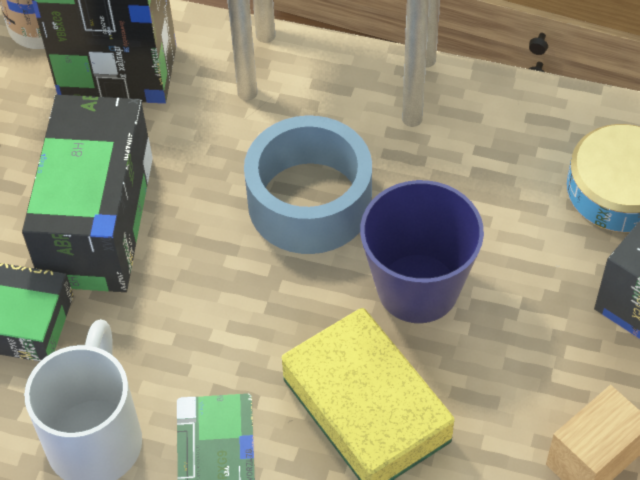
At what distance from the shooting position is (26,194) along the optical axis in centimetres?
115.0

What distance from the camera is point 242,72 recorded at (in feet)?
3.84

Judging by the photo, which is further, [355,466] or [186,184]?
[186,184]

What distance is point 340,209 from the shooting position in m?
1.08

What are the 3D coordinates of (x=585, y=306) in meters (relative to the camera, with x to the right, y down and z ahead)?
(0.199, 0.050, 1.082)

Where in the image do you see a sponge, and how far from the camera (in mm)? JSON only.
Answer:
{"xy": [367, 398], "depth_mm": 1004}

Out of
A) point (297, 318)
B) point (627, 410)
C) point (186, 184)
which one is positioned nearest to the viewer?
point (627, 410)

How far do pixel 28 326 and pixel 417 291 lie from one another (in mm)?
281

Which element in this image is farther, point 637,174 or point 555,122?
point 555,122

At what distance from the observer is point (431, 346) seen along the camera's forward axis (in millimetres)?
1066

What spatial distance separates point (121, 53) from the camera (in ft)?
3.77

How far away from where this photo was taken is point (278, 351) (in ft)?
3.50

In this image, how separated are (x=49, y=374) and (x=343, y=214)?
249mm

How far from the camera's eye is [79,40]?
114.0 cm

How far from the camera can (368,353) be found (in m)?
1.02

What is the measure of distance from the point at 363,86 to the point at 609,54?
91.3 cm

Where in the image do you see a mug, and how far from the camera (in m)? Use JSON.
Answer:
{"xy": [83, 404], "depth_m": 1.041}

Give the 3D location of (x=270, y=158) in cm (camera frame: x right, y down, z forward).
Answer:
(-3.9, -6.4, 113.1)

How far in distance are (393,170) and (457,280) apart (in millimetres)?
163
